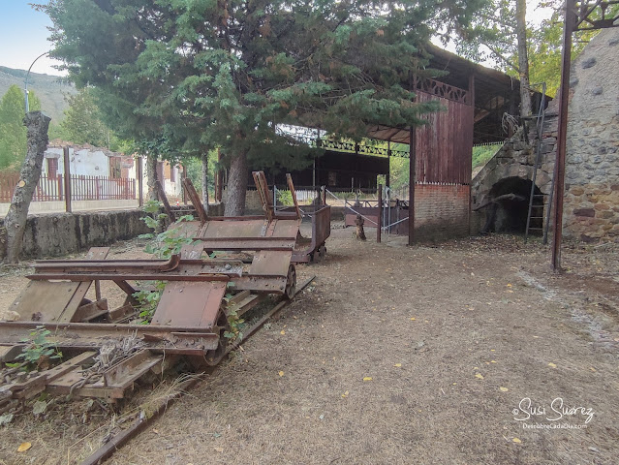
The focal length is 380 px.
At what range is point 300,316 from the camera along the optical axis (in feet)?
15.9

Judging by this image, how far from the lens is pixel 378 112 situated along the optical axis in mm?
7898

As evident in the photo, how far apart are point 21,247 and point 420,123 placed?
8682mm

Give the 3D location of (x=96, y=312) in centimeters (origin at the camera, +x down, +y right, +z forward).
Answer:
(76, -203, 366)

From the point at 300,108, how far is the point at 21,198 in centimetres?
556

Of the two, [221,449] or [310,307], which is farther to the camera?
[310,307]

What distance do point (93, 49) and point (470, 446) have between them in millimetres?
8434

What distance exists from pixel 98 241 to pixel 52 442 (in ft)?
27.8

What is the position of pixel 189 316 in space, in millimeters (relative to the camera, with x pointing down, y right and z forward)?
(644, -923, 2951)

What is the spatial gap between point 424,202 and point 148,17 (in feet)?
26.9

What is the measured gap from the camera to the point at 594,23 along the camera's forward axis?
6711mm

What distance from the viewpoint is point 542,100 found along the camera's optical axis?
35.5ft

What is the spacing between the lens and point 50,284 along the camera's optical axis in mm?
3320

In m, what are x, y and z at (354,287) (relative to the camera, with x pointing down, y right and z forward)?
(0.89, 0.73, 6.28)

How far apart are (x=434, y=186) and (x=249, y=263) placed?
24.2 ft

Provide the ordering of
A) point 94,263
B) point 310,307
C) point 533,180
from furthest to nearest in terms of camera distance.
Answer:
point 533,180 → point 310,307 → point 94,263

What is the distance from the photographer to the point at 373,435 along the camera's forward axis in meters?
2.35

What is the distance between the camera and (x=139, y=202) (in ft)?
41.7

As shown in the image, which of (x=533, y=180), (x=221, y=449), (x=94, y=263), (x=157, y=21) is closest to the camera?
(x=221, y=449)

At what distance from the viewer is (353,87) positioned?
815cm

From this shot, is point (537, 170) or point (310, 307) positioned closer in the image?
point (310, 307)

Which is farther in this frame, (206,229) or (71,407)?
(206,229)

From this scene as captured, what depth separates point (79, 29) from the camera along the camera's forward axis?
688 centimetres
